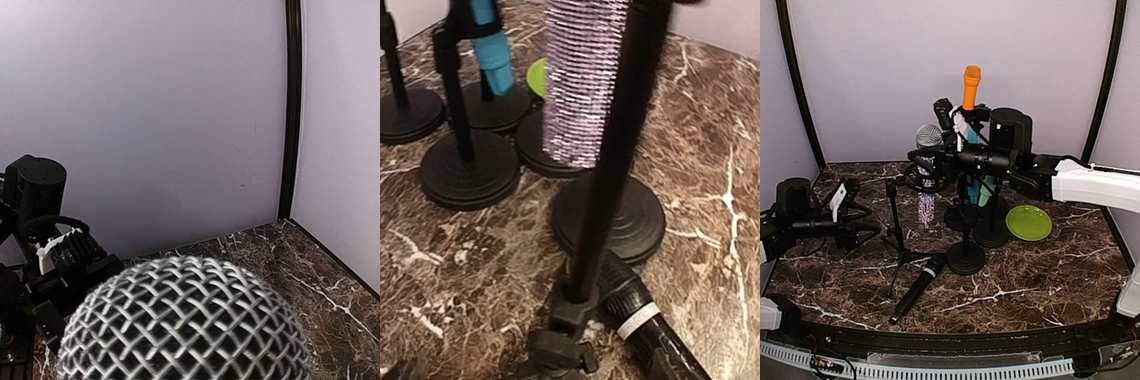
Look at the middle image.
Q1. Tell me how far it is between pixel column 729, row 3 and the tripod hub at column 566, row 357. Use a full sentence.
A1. The vector from pixel column 729, row 3 to the tripod hub at column 566, row 357 has a length of 775 mm.

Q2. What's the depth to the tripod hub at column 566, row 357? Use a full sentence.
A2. Relative to the camera, the tripod hub at column 566, row 357 sits at a depth of 137 mm.

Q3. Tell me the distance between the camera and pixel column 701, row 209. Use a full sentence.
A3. The distance from the camera to pixel column 701, row 209 is 393 mm.

